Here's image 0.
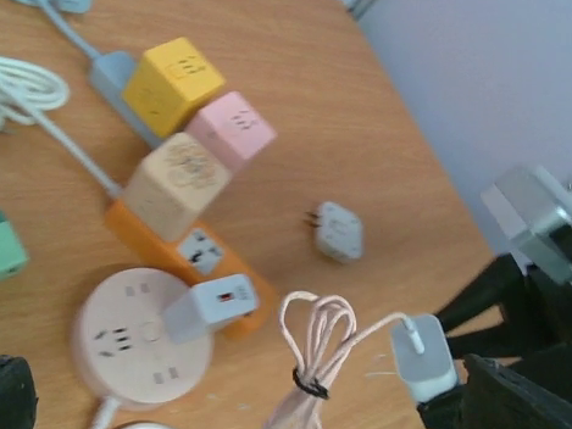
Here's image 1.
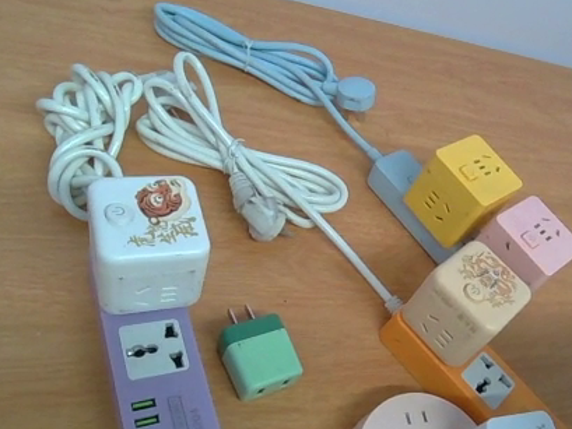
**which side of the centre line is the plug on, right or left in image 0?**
right

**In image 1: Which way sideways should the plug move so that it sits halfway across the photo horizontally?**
left

